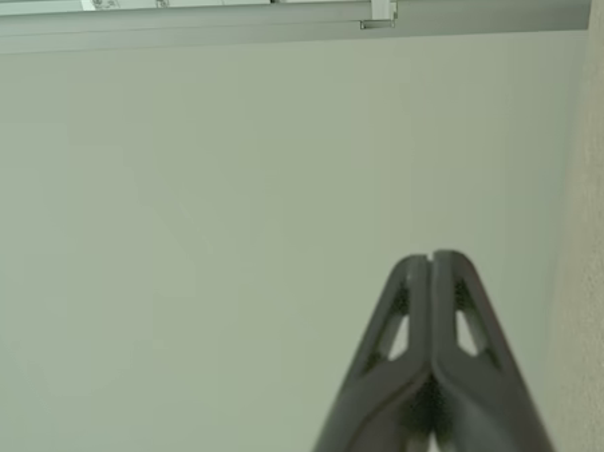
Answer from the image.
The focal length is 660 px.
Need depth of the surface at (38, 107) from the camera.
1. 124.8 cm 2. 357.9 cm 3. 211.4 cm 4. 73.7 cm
4
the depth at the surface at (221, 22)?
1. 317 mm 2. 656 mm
2
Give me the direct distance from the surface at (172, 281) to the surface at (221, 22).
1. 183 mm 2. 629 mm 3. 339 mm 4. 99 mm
3
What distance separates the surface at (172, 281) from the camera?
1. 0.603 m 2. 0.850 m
2
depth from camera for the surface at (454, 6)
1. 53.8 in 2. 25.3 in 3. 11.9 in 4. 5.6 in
2
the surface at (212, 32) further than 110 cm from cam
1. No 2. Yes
1
